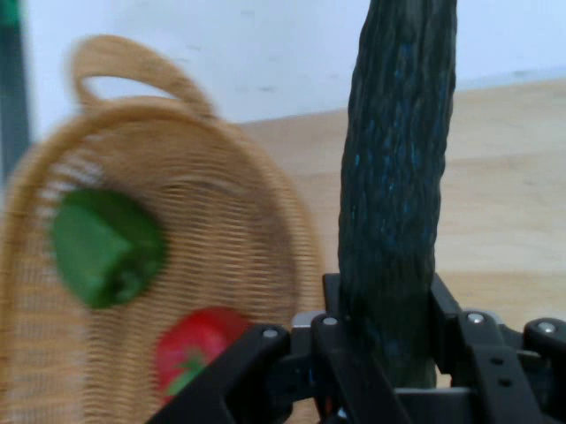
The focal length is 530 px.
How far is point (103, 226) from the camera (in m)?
0.37
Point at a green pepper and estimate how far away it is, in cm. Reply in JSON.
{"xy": [106, 247], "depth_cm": 36.8}
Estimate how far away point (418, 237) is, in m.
0.15
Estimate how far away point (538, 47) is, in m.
0.35
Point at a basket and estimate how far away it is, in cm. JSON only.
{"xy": [230, 230], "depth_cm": 40.3}
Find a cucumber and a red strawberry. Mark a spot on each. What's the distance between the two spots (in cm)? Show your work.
Cucumber: pixel (398, 176), depth ≈ 14.1 cm
Red strawberry: pixel (199, 344), depth ≈ 33.7 cm
Difference in the image plane ≈ 12.5 cm
Depth difference = 33.7 - 14.1 = 19.6 cm
Distance = √(difference in the image plane² + depth difference²) = √(12.5² + 19.6²) = 23.2 cm
